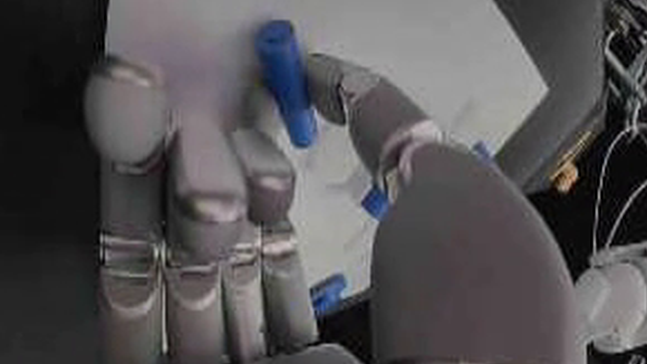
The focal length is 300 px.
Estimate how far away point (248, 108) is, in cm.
13.0
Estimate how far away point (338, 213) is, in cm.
24.1
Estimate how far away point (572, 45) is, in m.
0.241
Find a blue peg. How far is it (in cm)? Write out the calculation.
Position in the image: (288, 79)
Edges: (270, 23), (306, 145)
Size in pixels = √((306 - 270)² + (145 - 23)²) = 127 px
Physical size ≈ 5.2 cm
Depth = focal length · physical size / size in pixels = 300 · 5.2 / 127 = 12.3 cm
